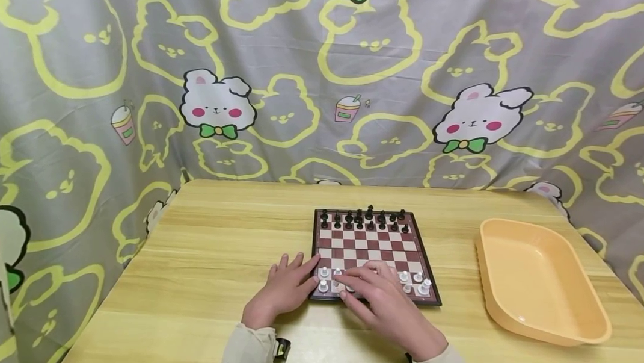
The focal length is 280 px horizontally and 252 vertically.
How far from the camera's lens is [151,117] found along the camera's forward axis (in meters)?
0.60

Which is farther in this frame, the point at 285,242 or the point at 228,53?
the point at 285,242

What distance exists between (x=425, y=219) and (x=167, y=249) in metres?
0.60

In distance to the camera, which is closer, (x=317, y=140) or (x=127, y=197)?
(x=127, y=197)

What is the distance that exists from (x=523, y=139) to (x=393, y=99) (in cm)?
34.1

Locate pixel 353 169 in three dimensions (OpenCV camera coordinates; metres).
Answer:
(0.085, -0.038, 0.760)

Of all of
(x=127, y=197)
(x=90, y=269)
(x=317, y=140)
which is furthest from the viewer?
(x=317, y=140)

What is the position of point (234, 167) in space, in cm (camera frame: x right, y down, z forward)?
(-24.5, -4.3, 76.7)

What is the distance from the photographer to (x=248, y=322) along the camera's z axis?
422mm

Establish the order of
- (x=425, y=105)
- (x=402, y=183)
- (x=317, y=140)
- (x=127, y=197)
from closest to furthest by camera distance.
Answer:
1. (x=127, y=197)
2. (x=425, y=105)
3. (x=317, y=140)
4. (x=402, y=183)

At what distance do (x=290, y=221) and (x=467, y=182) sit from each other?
492 mm

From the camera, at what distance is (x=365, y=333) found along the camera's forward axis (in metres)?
0.49

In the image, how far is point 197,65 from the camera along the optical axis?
1.865 feet

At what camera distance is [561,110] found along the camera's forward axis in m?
0.62

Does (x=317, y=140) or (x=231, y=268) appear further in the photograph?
(x=317, y=140)

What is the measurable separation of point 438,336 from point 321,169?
0.48m

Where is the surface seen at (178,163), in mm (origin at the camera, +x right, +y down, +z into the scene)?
(-392, -54, 749)

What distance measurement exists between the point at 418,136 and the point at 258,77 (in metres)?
0.40

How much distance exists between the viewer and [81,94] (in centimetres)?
41.5

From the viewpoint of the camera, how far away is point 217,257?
1.984 feet

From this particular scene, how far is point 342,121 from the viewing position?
0.67m

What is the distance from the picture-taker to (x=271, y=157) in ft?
2.40

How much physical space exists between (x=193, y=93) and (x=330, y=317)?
0.59m
